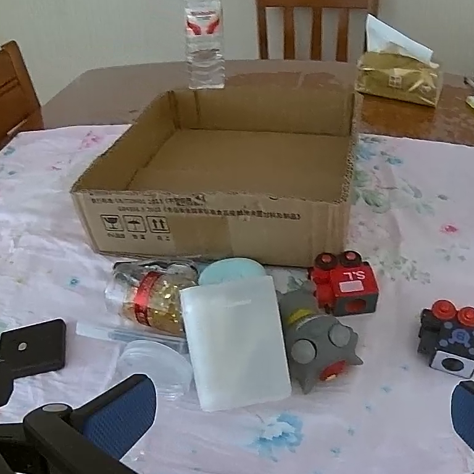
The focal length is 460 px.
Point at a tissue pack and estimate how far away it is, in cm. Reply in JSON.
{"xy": [398, 76], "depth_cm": 64.3}
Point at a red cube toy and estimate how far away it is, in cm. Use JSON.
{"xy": [347, 284], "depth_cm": 36.1}
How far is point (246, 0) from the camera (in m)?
1.265
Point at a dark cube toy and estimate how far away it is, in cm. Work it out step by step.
Pixel: (449, 342)
Edges: (441, 371), (458, 308)
Span in the image = √((458 − 441)² + (371 − 308)²) = 65 px
True span ≈ 4.9 cm
Distance = focal length × true span ÷ span in the image = 460 × 4.9 ÷ 65 = 34.7 cm
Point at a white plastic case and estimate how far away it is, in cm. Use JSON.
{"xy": [237, 342], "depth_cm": 29.2}
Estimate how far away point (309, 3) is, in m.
1.211
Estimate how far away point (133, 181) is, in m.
0.486
